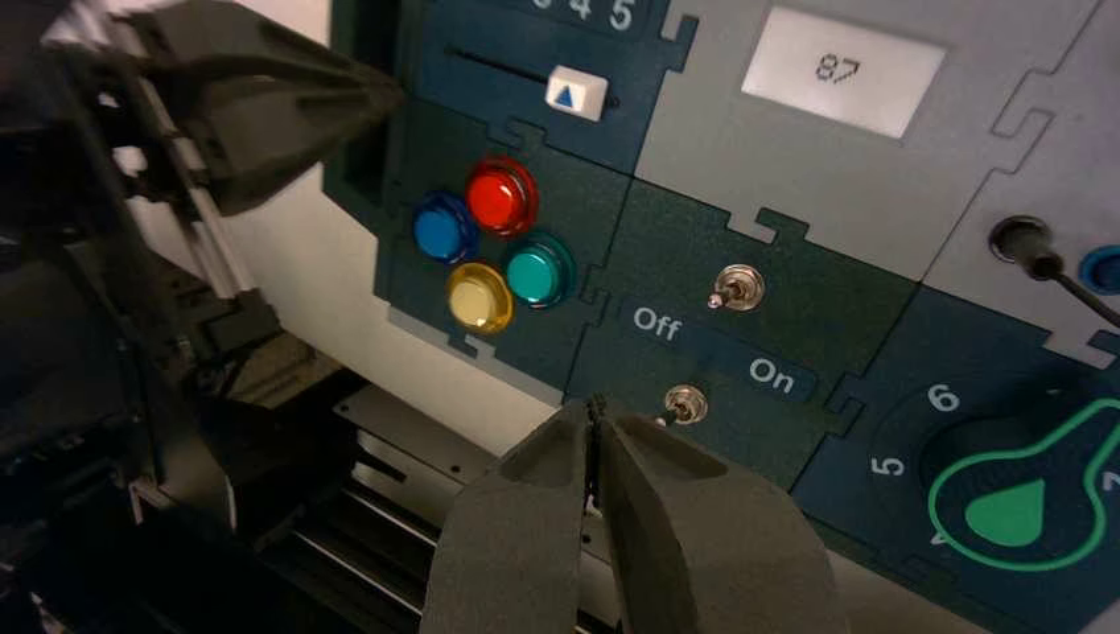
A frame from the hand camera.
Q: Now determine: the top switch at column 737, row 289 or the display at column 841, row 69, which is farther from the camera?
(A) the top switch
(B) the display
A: A
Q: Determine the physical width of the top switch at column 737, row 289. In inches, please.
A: 0.7 inches
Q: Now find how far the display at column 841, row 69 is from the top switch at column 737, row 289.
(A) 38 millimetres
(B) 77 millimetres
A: B
